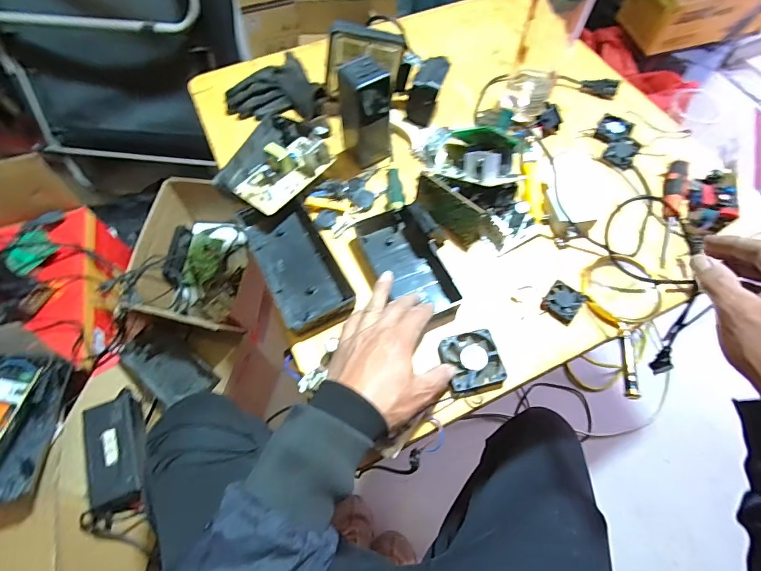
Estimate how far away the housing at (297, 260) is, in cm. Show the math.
Edges: (247, 209), (308, 332)
Physical size ≈ 16.6 cm
Size in the image = √((308 - 247)² + (332 - 209)²) = 137 px
Focal length ≈ 400 px
Depth = focal length · physical size / size in the image = 400 · 16.6 / 137 = 48.5 cm
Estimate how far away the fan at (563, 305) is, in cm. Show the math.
Edges: (548, 291), (578, 312)
Physical size ≈ 4.3 cm
Size in the image = √((578 - 548)² + (312 - 291)²) = 37 px
Depth = focal length · physical size / size in the image = 400 · 4.3 / 37 = 46.5 cm
